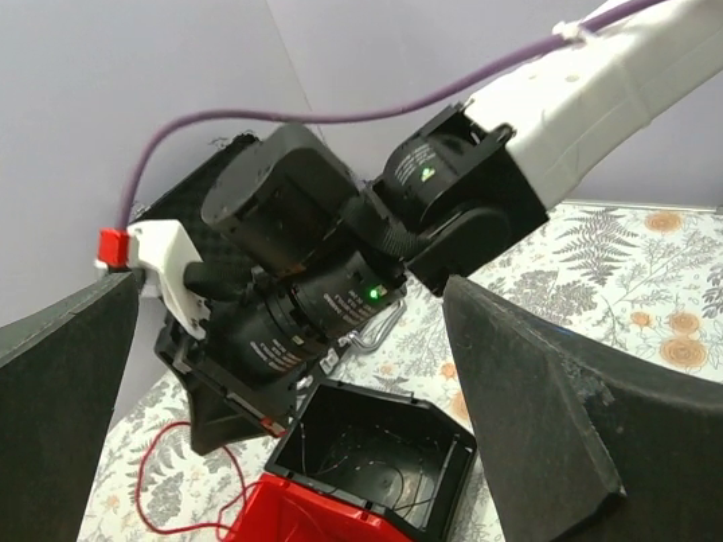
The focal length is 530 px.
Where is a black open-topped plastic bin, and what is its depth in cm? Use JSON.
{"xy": [382, 453], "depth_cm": 57.9}
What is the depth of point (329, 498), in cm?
48.2
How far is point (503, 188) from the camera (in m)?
0.27
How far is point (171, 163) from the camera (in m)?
0.84
